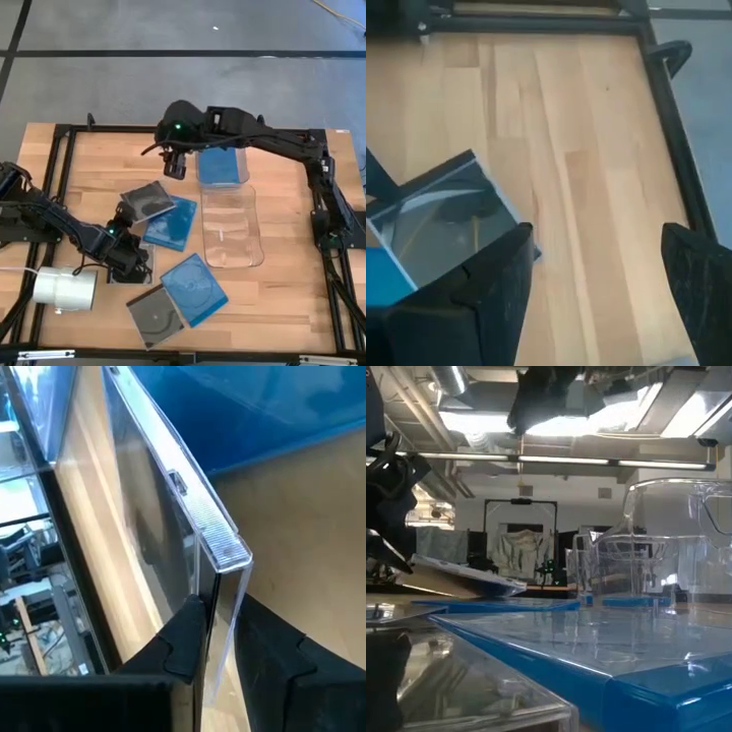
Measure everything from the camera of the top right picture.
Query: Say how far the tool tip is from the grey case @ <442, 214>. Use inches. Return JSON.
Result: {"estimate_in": 10.4}
